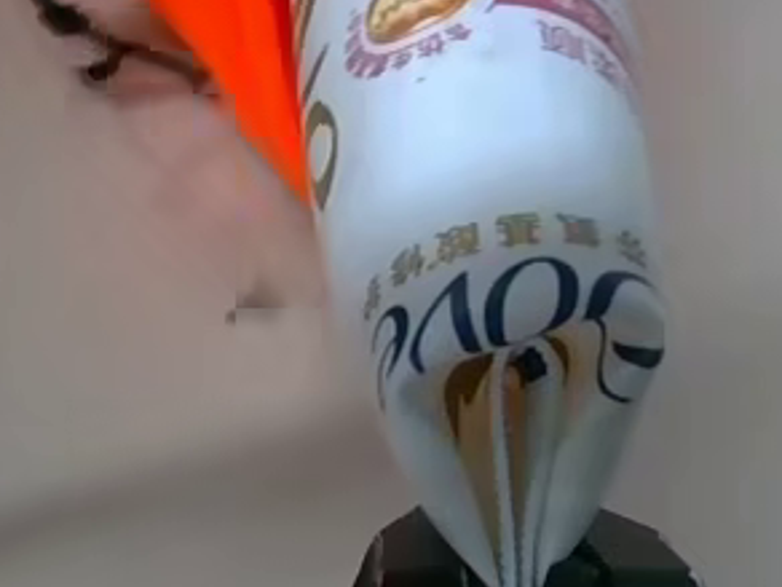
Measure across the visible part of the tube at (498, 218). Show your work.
Real size ≈ 2.8 cm
Opposite edges: (323, 239), (650, 201)
Size in pixels = √((650 - 323)² + (239 - 201)²) = 329 px
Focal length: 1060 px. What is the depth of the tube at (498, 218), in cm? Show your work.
Distance = focal length · real size / size in pixels = 1060 · 2.8 / 329 = 9.0 cm
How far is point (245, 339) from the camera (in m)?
0.181
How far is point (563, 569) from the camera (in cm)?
7.9
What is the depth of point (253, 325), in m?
0.183
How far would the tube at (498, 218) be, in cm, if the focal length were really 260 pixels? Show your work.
Distance = focal length · real size / size in pixels = 260 · 2.8 / 329 = 2.2 cm
